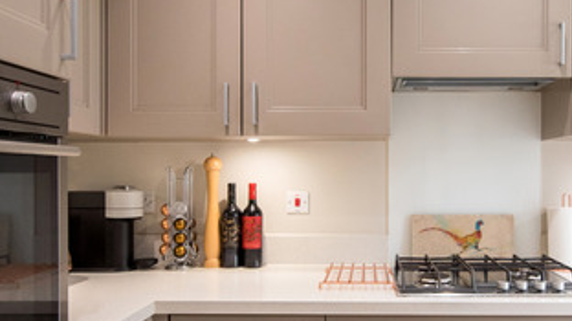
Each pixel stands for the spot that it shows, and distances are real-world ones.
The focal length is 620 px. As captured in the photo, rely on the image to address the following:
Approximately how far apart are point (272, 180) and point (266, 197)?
0.23 ft

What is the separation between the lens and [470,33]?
6.90 ft

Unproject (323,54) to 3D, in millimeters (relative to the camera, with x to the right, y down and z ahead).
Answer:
(142, -380, 2167)

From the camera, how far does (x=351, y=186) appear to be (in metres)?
2.51

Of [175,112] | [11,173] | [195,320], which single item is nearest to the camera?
[11,173]

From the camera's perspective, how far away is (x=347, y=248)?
8.19ft

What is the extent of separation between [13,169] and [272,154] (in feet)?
4.78

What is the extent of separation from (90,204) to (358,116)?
110 centimetres

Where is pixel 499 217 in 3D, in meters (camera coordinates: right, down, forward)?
(0.88, 0.23, 2.44)

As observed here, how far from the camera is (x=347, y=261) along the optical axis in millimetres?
2487

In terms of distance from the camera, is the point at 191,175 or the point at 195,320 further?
the point at 191,175

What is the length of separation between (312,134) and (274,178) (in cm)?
39

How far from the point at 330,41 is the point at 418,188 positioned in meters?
0.74

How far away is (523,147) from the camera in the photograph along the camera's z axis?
7.99ft

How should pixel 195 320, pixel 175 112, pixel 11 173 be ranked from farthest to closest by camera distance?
pixel 175 112, pixel 195 320, pixel 11 173

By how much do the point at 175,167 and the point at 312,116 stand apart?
69cm

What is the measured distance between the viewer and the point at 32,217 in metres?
1.20

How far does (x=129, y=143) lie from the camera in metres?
2.60

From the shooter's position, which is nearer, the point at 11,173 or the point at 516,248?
the point at 11,173

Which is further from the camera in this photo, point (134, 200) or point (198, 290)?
point (134, 200)

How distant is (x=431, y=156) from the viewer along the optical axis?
2.48m

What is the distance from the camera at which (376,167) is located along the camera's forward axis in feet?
8.18

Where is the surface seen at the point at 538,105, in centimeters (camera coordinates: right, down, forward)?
(105, -23, 243)
